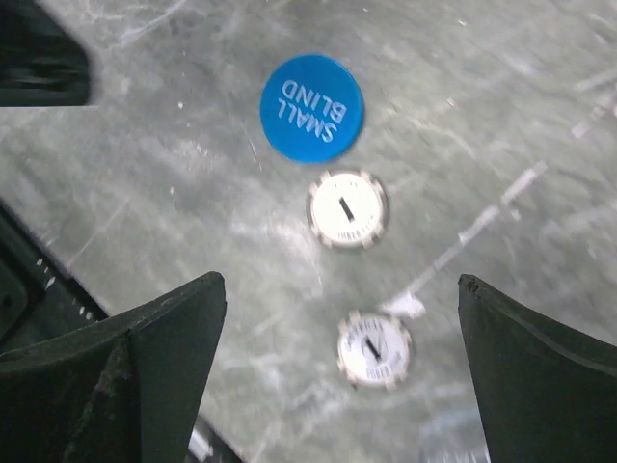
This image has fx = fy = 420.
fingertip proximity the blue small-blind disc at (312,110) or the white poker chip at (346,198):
The white poker chip.
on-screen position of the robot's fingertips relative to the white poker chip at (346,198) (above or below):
Below.
